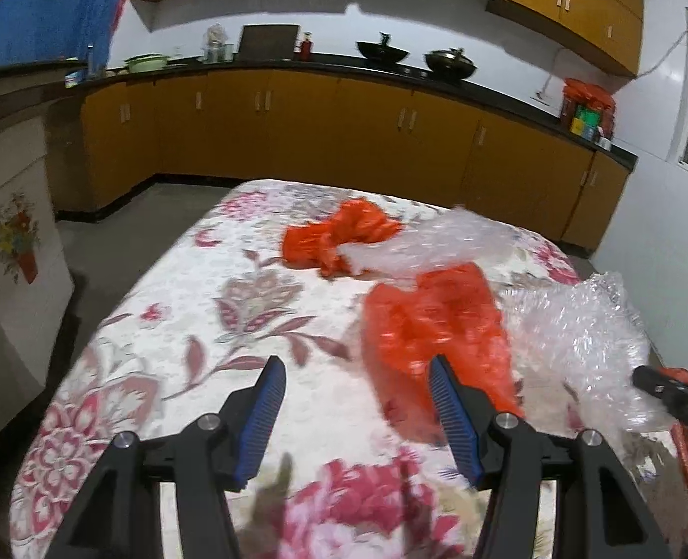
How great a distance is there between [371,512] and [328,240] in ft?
0.715

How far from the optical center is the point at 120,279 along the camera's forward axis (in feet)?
3.181

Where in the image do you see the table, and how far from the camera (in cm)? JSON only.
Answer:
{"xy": [171, 311], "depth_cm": 22.3}

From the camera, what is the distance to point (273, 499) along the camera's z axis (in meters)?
0.126

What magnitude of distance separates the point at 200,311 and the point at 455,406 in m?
0.210

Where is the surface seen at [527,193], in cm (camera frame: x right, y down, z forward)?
(106.1, -51.0, 151.3)

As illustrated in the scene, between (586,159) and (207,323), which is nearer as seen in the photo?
(207,323)

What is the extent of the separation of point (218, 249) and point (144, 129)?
5.816 ft

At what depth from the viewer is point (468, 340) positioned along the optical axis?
179mm

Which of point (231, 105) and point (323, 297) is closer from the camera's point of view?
point (323, 297)

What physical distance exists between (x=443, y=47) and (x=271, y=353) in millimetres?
2179

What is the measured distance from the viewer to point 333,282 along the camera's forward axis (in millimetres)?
284

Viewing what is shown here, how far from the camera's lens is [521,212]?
1.591 meters

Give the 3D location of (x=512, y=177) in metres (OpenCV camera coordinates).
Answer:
(0.939, -0.585, 1.476)

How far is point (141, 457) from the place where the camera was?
0.189 ft

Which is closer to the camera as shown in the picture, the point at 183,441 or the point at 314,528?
the point at 183,441

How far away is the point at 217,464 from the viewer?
6.1 centimetres

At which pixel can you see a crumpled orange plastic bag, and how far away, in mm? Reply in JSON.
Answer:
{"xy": [333, 241], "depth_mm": 277}

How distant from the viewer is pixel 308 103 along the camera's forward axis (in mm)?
1390
